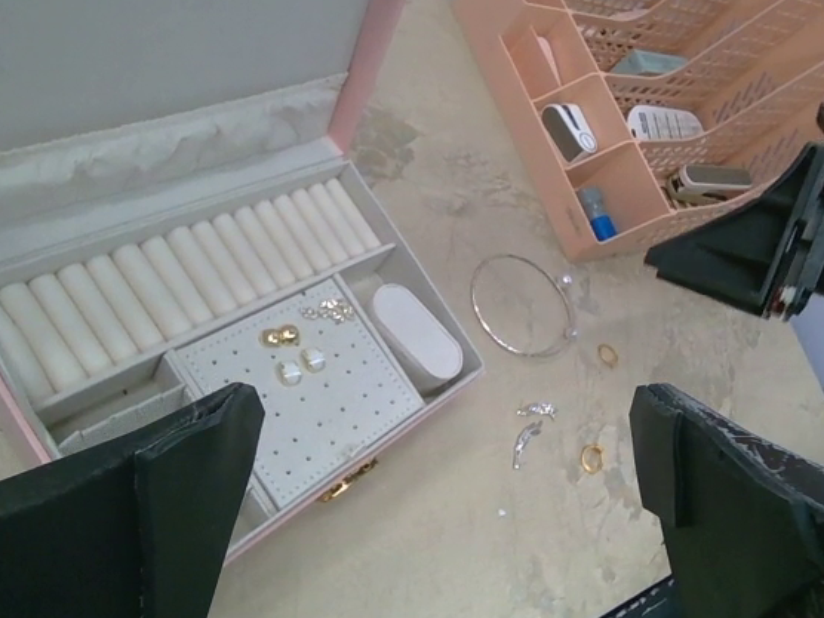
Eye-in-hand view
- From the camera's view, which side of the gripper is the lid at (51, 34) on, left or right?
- Left
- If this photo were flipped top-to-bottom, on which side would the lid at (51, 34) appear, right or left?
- Left
